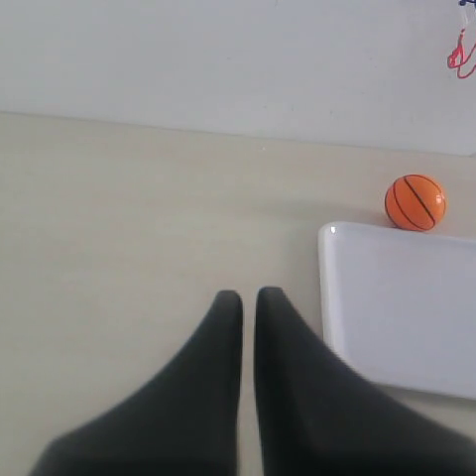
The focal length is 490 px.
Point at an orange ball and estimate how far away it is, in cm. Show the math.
Pixel: (415, 198)
Endpoints: (415, 175), (415, 230)
Apparent size = 230 - 175 = 55 px
Real size: about 5.8 cm
Depth = focal length * real size / apparent size = 490 * 5.8 / 55 = 51.7 cm
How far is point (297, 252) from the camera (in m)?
0.472
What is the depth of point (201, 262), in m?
0.446
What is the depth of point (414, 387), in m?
0.350
